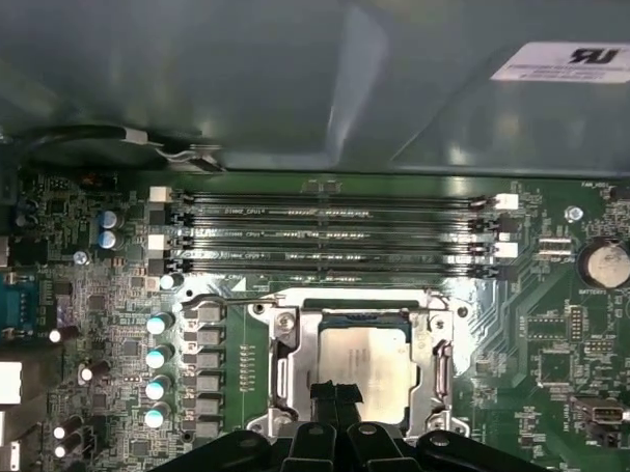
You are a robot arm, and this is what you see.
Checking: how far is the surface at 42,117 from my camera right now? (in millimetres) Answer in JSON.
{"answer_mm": 124}
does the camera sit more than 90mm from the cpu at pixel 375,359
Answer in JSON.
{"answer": true}
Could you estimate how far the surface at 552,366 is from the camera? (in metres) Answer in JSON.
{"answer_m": 0.194}
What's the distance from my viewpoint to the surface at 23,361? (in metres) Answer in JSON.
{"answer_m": 0.160}
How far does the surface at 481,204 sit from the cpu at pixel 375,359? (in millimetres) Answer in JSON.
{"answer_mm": 85}
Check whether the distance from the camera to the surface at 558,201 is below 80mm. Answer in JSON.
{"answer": false}
